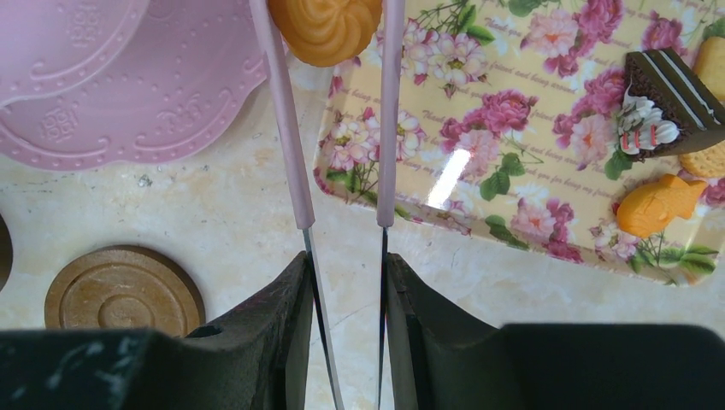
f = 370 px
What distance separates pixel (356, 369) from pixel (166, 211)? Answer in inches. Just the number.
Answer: 7.3
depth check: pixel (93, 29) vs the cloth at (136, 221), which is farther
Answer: no cloth in view
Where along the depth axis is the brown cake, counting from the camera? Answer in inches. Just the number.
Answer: 8.7
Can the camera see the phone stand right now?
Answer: no
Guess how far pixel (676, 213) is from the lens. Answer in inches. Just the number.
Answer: 9.9
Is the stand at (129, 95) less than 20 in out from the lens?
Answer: yes
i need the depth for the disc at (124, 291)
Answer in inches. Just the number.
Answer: 10.3
